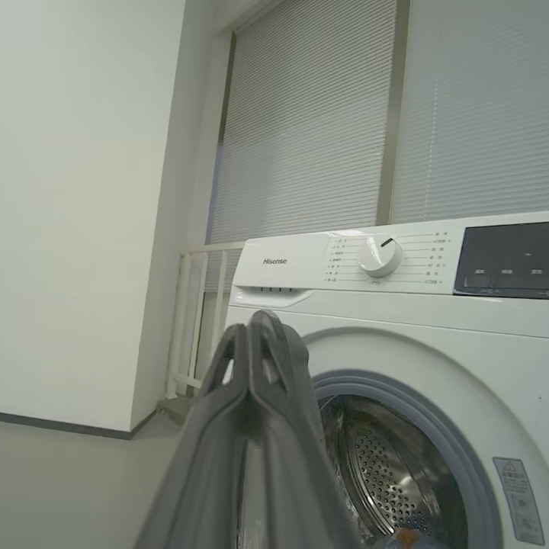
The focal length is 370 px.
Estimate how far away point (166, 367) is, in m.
1.847
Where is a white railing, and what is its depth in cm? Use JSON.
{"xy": [197, 329], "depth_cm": 181.8}
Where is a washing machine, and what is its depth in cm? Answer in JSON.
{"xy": [505, 330], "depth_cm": 35.9}
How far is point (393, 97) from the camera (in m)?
1.200
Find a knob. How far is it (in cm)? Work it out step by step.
Position in the image: (380, 252)
Edge pixels: (363, 239), (394, 270)
Apparent size = √((394 - 363)² + (270 - 239)²) = 44 px
Physical size ≈ 5.3 cm
Distance = focal length · physical size / apparent size = 370 · 5.3 / 44 = 44.6 cm
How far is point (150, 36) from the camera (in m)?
1.572
